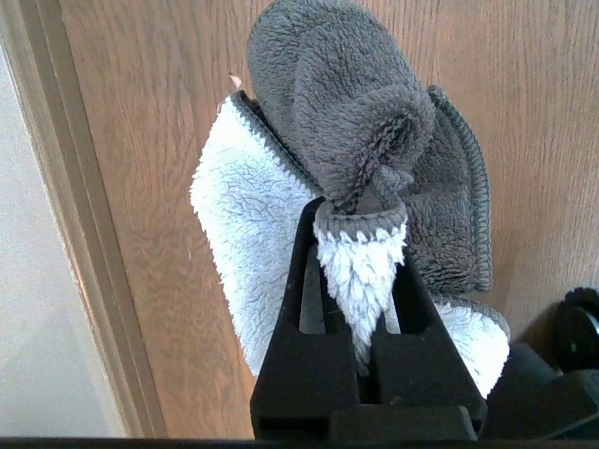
depth of the floor at x=566, y=125 = 43.3 centimetres
depth of the spot at pixel x=191, y=104 = 43.7 centimetres
depth of the baseboard at x=66, y=219 = 42.1 centimetres
depth of the spot at pixel x=239, y=386 = 61.1 centimetres
depth of the spot at pixel x=53, y=58 = 39.4 centimetres
